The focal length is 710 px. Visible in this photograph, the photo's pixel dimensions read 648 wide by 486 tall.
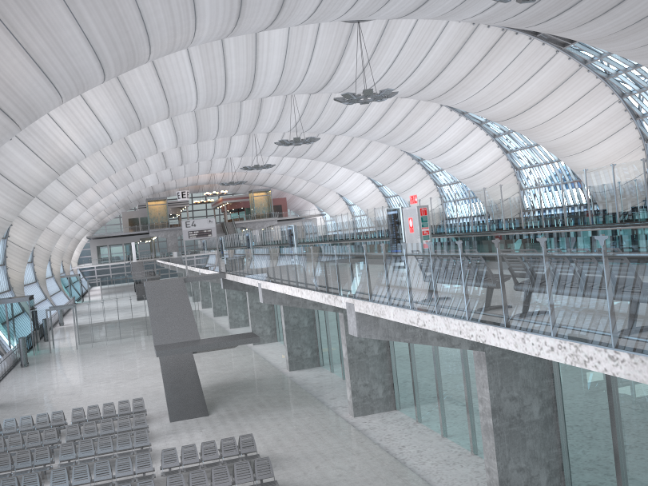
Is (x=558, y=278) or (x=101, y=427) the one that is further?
(x=101, y=427)

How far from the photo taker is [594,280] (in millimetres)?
6717

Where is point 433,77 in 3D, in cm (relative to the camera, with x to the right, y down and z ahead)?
(790, -1196, 5076)

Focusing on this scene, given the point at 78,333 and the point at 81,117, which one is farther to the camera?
the point at 78,333

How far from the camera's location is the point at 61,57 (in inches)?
1044

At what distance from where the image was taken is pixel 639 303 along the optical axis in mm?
6149

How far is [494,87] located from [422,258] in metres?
44.4

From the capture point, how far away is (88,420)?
87.2ft

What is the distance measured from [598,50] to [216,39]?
27.5 metres

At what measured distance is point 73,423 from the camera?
26456 millimetres

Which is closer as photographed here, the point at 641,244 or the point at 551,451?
the point at 641,244

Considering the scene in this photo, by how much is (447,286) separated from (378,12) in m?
27.9

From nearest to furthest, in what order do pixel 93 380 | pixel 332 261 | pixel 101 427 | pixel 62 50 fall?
pixel 332 261 → pixel 101 427 → pixel 62 50 → pixel 93 380

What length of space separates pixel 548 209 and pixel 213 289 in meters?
47.9

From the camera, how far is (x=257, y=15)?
31.1 metres

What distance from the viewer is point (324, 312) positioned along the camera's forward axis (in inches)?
1287

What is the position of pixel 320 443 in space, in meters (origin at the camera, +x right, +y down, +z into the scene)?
(-0.09, 6.07, 21.65)

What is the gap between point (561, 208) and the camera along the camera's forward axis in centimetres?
1753

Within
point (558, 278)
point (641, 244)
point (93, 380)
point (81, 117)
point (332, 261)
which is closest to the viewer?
point (641, 244)

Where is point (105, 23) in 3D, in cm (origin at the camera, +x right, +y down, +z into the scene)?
(-813, -817, 2629)

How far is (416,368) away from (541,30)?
2522cm

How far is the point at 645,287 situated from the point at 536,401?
974 cm

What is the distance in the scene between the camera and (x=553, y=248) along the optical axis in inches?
287
